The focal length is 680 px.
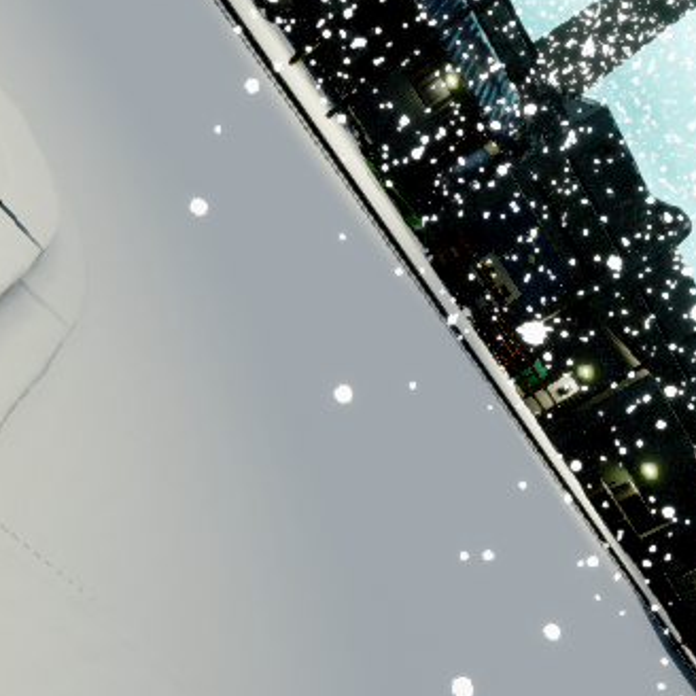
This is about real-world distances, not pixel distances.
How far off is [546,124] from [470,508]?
96.4 feet

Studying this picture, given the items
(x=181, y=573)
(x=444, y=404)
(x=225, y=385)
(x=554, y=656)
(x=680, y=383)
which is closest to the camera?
(x=181, y=573)

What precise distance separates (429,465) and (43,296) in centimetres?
659

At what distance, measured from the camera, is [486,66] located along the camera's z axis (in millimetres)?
35110

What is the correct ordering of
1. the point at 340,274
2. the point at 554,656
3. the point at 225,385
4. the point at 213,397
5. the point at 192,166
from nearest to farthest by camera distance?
the point at 213,397 < the point at 225,385 < the point at 192,166 < the point at 554,656 < the point at 340,274

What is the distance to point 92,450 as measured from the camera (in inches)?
134

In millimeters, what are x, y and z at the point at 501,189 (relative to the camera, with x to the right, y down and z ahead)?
(7332, -7477, 32356)

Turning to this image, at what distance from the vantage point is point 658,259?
3411cm

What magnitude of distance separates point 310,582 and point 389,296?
10.8m

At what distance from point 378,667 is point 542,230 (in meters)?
31.3

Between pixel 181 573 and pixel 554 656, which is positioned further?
pixel 554 656

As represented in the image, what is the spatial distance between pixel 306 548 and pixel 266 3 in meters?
25.2

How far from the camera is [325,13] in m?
35.8

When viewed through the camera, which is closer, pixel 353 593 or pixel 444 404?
pixel 353 593

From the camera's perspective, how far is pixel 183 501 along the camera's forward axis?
12.5ft

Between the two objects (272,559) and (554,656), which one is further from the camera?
(554,656)

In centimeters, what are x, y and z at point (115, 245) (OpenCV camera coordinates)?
(-168, -74, 495)

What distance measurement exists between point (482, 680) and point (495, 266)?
2957 centimetres

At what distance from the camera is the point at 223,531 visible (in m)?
4.00

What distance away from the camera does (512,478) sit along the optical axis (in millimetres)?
15468

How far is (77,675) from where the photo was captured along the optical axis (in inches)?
102

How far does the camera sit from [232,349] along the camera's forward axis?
5710 millimetres

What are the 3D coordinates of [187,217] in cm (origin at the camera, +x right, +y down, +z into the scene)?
(-154, -125, 658)
